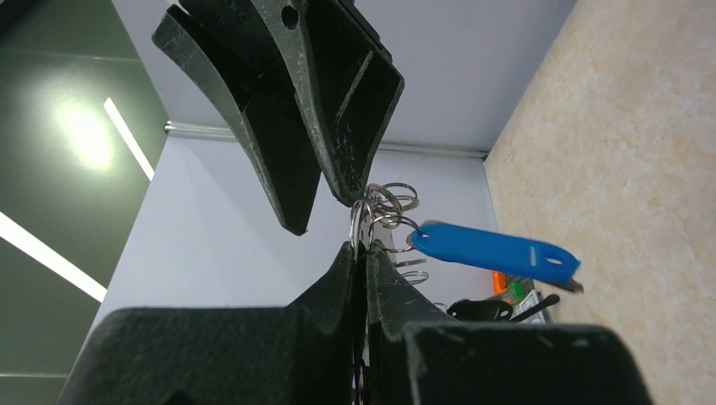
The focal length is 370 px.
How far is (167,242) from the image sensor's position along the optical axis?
87.9 centimetres

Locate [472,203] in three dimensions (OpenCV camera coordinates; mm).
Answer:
(306, 3, 1030)

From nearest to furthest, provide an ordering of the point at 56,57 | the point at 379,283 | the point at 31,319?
the point at 379,283, the point at 31,319, the point at 56,57

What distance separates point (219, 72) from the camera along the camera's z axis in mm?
173

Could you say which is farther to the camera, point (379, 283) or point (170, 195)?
point (170, 195)

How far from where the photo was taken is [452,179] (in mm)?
1070

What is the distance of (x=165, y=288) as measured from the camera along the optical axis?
81.7 centimetres

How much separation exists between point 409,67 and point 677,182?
1.960ft

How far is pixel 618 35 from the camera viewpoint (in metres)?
0.571

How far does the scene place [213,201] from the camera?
95.7 cm

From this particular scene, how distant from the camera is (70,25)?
2.240 m

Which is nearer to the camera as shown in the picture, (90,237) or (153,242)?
(153,242)

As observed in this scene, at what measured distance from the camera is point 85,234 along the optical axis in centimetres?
184.6

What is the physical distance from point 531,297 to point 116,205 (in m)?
2.094

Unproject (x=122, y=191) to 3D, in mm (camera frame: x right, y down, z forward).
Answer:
(-1337, -59, 2004)

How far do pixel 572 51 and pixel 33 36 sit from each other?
2.873 m

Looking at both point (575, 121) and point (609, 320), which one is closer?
point (609, 320)

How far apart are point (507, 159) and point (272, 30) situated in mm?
874

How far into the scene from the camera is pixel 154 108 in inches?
87.02

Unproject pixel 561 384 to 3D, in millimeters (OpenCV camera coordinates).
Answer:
(17, 16, 31)

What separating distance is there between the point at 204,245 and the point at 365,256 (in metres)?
0.849

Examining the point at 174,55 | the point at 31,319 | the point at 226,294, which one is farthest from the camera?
the point at 31,319

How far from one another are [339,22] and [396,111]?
850 millimetres
